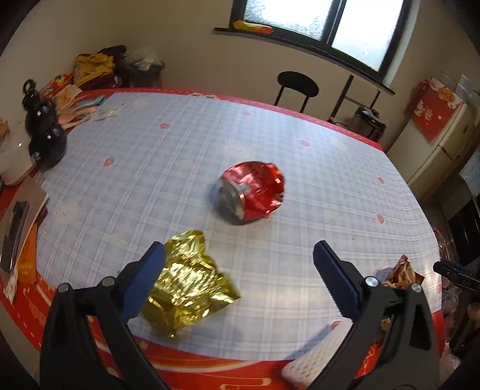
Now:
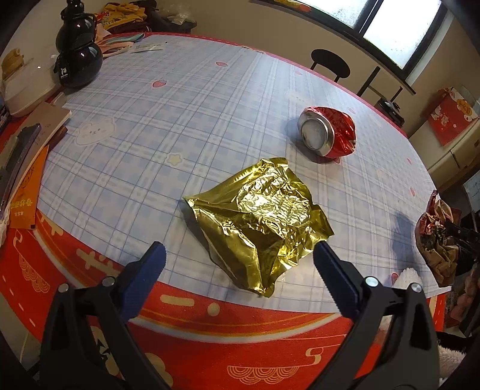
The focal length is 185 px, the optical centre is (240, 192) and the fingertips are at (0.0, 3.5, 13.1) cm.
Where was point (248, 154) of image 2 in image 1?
[169, 229]
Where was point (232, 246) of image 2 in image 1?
[150, 307]
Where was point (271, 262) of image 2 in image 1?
[173, 320]
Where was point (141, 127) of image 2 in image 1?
[94, 210]
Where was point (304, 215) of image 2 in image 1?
[206, 283]
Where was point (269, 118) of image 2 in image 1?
[196, 184]
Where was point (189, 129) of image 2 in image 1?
[126, 210]
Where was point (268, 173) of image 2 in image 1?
[176, 250]
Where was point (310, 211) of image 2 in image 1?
[215, 278]
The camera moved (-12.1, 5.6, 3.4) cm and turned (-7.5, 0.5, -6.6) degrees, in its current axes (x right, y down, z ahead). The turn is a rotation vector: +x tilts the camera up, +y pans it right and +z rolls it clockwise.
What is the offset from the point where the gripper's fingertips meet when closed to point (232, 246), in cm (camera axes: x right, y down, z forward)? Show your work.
Same point in image 1: (150, 307)
Lens distortion: too large to triangulate
Estimated depth: about 14.7 cm
Right of the camera = (x - centre x) * depth / focal length = (232 - 240) * 14.7 / 185 = -0.6 cm
Down from the camera = (y - centre y) * depth / focal length = (246 - 192) * 14.7 / 185 = 4.3 cm
Offset = (right, down, depth) - fingertips = (-0.6, 4.3, 14.7) - (0.0, 3.5, 13.1) = (-0.6, 0.8, 1.6) cm
Between the fingers? maybe
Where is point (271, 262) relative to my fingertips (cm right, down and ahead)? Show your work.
Same point in image 1: (173, 320)
Lens distortion: too large to triangulate
Estimated depth: about 14.7 cm
Right of the camera: about 2.7 cm
Down from the camera: about 6.0 cm
Offset = (right, down, depth) - fingertips = (2.7, 6.0, 14.7) - (0.0, 3.5, 13.1) = (2.7, 2.5, 1.6) cm
Between the fingers? no
